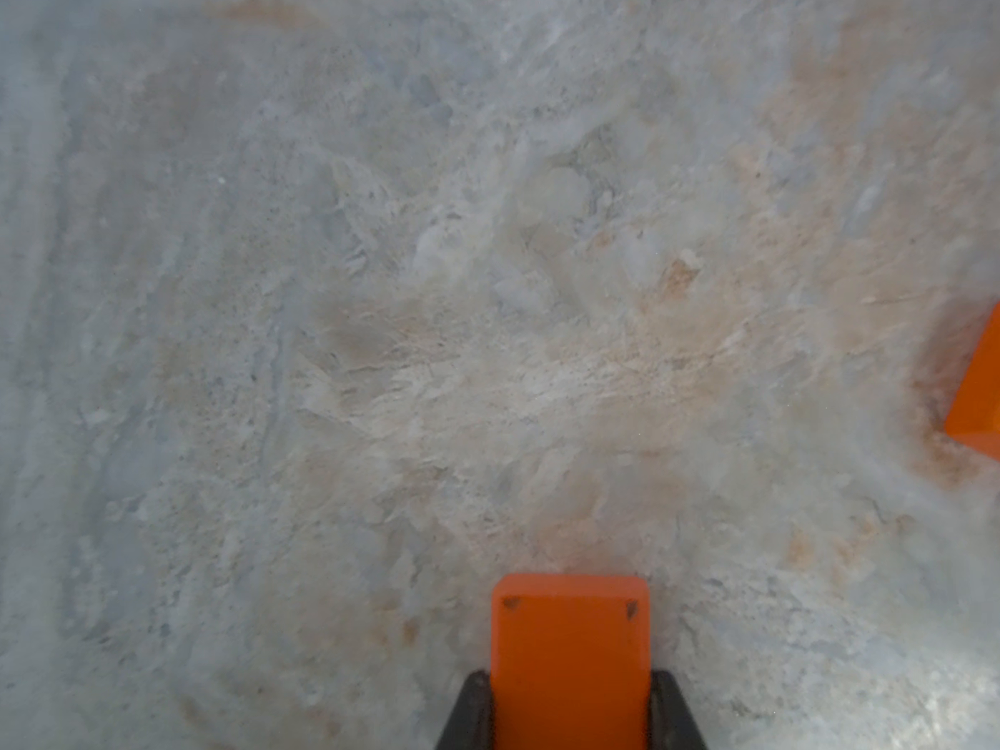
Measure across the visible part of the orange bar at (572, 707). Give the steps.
Real size ≈ 2.7 cm
Opposite edges: (494, 707), (646, 707)
Apparent size = 646 - 494 = 152 px
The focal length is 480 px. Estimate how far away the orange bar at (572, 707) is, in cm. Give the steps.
Distance from the camera = focal length * real size / apparent size = 480 * 2.7 / 152 = 8.5 cm
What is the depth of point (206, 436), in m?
0.114
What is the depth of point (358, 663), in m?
0.107
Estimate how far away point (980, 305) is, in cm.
10.0
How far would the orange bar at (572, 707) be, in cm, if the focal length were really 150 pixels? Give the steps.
Distance from the camera = focal length * real size / apparent size = 150 * 2.7 / 152 = 2.7 cm
